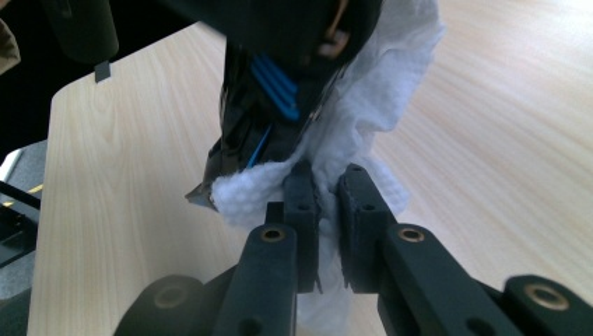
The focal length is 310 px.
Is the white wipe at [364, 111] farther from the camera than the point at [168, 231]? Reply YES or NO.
NO
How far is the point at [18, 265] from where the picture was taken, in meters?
I'd say 1.121 m.
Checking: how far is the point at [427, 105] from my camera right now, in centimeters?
Close to 24.1 cm.
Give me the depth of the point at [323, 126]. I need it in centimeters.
Its depth is about 9.9 cm.
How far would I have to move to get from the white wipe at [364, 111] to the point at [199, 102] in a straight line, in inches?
It comes to 9.9 in.
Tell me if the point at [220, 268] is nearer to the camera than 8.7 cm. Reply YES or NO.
NO
